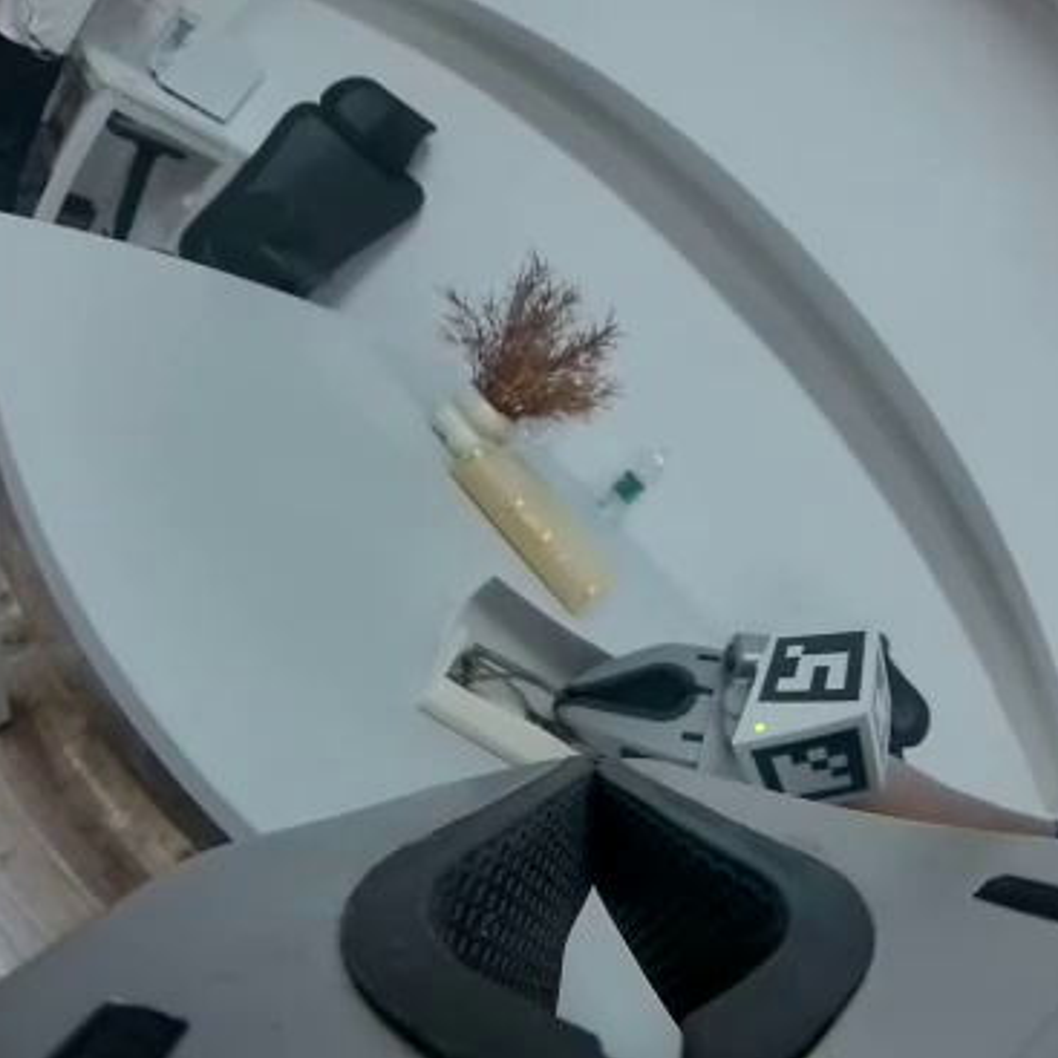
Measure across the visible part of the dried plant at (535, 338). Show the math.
Actual size ≈ 18.6 cm
Opposite edges: (505, 290), (586, 416)
Apparent size = √((586 − 505)² + (416 − 290)²) = 150 px
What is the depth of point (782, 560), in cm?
105.6
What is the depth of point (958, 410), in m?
0.776
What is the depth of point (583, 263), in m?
0.945
